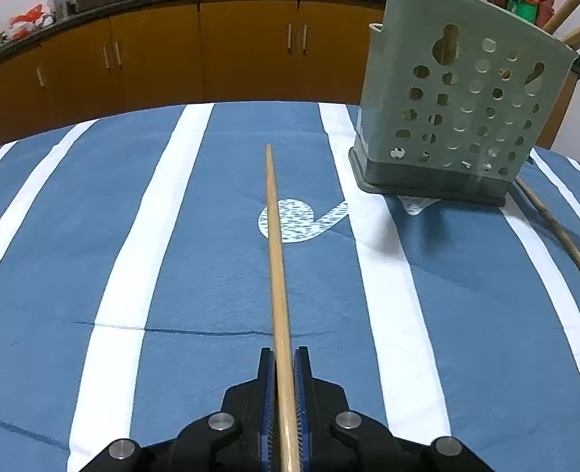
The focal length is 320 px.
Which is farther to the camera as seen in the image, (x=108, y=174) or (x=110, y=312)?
(x=108, y=174)

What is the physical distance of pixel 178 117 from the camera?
28.1 cm

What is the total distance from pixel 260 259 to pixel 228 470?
0.376 ft

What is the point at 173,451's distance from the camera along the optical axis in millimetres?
59

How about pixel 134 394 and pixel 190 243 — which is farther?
pixel 190 243

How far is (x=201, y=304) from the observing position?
0.471 ft

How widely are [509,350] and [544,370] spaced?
0.028 m

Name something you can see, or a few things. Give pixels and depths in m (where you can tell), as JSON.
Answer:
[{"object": "pale green perforated utensil holder", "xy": [464, 98], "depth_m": 0.161}, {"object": "wooden chopstick", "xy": [276, 240]}, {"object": "blue striped tablecloth", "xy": [76, 260], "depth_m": 0.158}]

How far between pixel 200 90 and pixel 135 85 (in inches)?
11.50

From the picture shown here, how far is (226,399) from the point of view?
3.27 inches

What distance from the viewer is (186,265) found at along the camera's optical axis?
0.525 ft

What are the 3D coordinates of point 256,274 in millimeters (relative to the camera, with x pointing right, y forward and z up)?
(-16, 158, -19)

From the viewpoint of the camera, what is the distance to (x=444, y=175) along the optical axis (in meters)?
0.205

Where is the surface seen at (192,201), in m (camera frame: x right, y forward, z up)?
(-0.061, 0.196, 0.022)

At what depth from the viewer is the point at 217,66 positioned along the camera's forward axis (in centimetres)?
117.4

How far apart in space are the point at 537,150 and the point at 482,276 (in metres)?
0.308

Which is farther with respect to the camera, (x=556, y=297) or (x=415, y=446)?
(x=556, y=297)

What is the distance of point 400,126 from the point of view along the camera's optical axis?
0.180 meters
